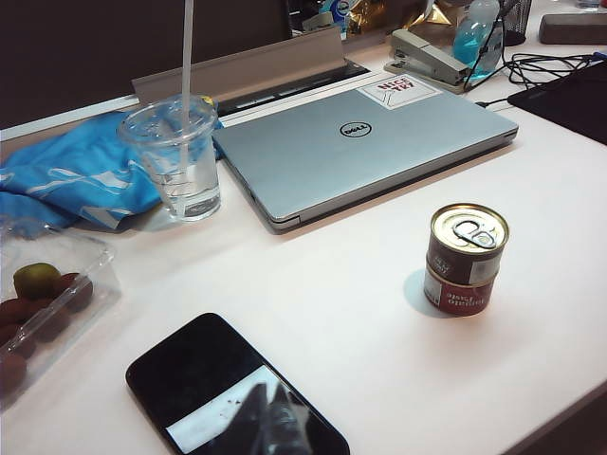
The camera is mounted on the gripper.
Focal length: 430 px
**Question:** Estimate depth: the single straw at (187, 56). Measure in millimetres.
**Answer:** ~426 mm.

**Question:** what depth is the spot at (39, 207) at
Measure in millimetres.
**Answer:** ~474 mm.

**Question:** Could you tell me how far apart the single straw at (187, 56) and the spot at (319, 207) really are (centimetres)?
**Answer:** ~19.7 cm.

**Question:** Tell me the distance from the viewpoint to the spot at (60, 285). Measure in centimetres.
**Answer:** ~37.5 cm.

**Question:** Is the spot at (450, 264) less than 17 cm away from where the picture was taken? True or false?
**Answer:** False.

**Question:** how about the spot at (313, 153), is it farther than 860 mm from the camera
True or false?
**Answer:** False.

